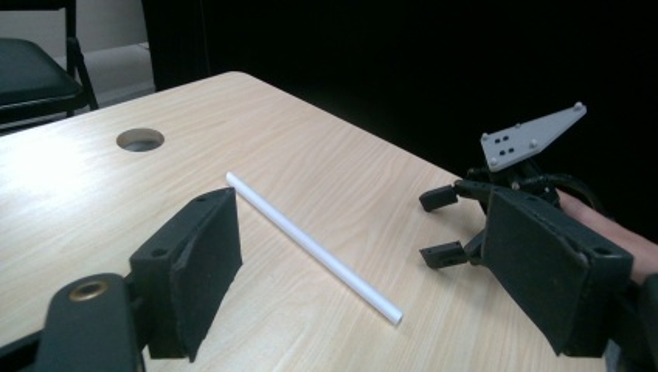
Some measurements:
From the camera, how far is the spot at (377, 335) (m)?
about 0.265 m
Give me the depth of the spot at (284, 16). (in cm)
about 119.9 cm
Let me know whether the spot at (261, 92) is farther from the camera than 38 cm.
yes
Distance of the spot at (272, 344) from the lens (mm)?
about 242 mm
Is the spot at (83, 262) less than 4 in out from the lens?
no
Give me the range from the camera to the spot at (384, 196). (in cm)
about 40.4 cm
